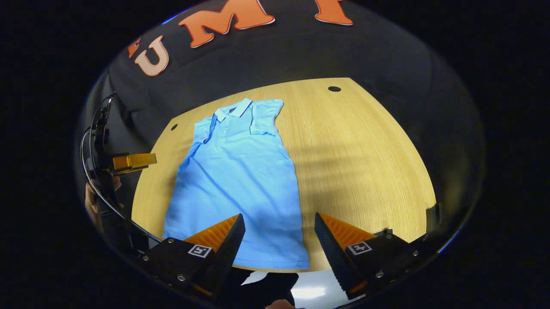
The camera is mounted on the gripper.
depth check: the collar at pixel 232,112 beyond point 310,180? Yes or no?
yes

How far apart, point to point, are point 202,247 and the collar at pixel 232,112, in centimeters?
50.6 centimeters

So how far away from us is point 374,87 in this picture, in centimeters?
49.5 centimeters

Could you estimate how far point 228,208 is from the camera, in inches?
10.3 inches

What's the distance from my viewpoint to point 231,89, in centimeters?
58.2 centimeters

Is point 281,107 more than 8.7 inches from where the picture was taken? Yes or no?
yes

